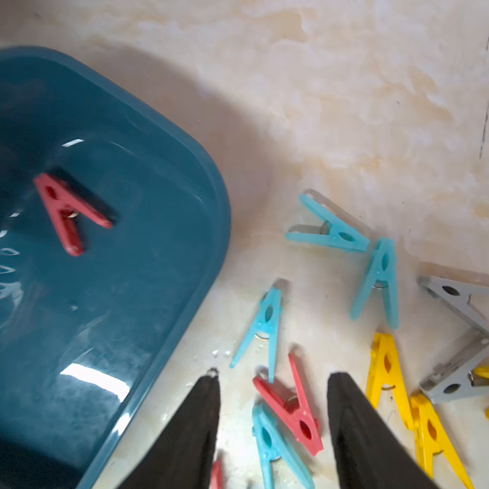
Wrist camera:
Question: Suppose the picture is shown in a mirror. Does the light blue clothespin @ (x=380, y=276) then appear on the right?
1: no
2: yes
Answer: 1

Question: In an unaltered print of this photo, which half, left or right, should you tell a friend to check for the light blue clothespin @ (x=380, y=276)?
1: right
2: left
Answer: 1

